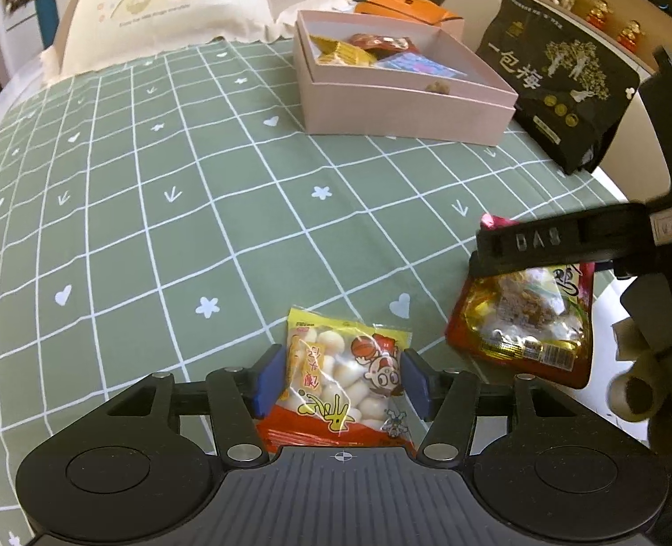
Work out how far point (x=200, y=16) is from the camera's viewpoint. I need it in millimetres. 355
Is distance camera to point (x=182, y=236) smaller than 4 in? No
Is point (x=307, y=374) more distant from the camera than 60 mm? Yes
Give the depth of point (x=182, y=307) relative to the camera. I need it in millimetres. 173
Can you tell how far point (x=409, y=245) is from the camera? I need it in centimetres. 21.6
